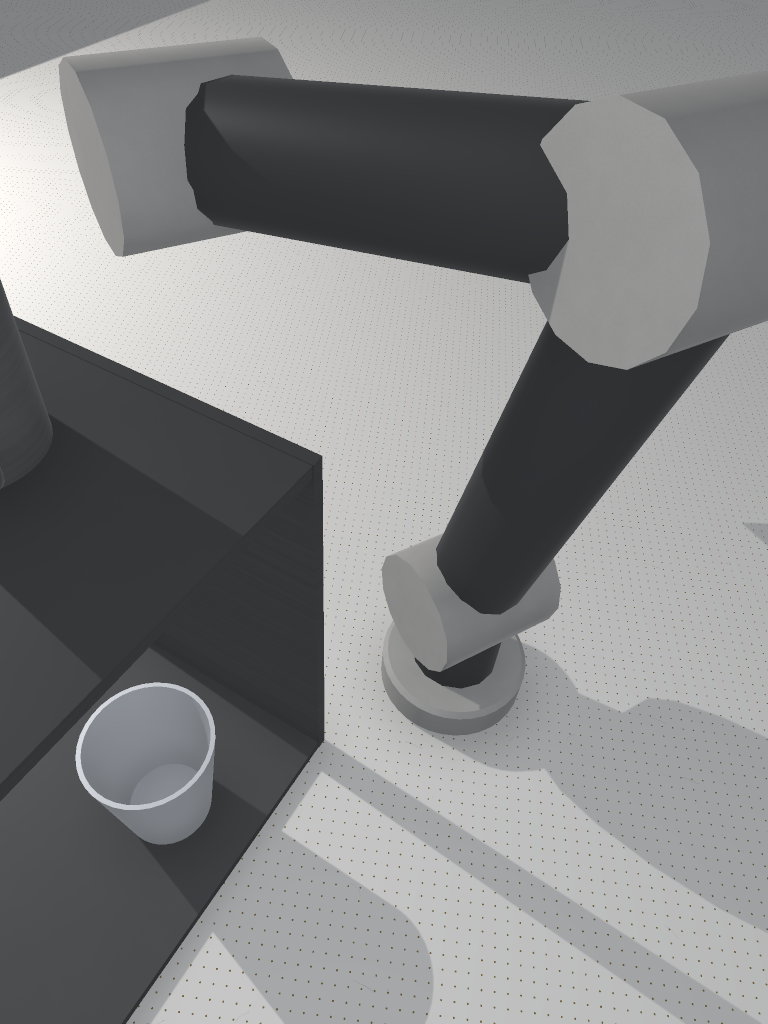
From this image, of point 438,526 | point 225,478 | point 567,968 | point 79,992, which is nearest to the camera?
point 225,478

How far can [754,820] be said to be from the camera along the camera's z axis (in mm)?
572

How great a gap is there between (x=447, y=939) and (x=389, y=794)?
105mm

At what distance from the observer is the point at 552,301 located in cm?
29.5

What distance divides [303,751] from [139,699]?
13.8 centimetres

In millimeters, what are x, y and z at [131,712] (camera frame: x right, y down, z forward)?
(-173, 138, 515)

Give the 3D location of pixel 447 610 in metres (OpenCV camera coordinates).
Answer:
(0.042, 0.065, 0.499)

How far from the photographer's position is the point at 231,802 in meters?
0.552

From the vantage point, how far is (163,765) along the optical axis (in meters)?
0.564

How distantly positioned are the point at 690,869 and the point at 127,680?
1.491ft

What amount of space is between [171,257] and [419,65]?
100.5 cm

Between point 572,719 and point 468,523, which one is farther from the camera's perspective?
point 572,719

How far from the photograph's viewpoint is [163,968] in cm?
48.3

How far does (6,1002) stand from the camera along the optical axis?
461 mm

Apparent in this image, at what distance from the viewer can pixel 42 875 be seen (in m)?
0.511

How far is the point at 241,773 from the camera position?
1.860ft

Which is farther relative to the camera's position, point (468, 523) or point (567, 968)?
point (567, 968)

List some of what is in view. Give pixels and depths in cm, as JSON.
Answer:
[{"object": "cup", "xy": [151, 760], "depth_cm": 55.4}]
